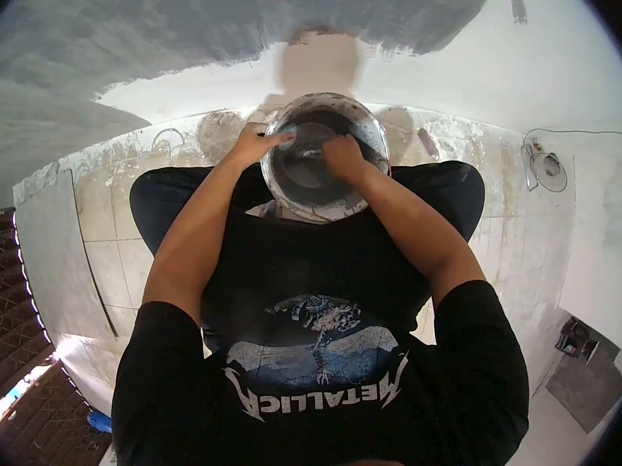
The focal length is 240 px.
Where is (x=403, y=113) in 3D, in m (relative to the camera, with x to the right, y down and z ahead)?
(0.423, -0.531, 0.917)

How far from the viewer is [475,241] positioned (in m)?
1.06

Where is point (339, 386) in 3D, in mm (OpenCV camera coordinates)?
(32, 165, 218)

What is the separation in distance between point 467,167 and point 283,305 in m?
0.45

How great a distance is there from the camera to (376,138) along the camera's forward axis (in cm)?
51.1

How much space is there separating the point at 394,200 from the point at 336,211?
18.3 centimetres

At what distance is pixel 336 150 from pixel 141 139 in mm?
972

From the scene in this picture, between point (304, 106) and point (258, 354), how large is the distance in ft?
1.60

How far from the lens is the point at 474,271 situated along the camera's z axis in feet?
1.01

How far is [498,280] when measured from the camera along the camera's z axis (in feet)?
3.62

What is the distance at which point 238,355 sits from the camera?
0.25 meters

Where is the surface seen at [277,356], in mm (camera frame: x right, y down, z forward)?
(-39, 154, 267)

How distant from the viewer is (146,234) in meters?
0.41

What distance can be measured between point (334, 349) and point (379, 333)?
59 mm

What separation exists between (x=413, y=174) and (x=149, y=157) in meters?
1.07

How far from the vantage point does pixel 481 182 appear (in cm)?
41.7

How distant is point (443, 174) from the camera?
1.363 feet

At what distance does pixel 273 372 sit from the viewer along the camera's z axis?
0.24 meters
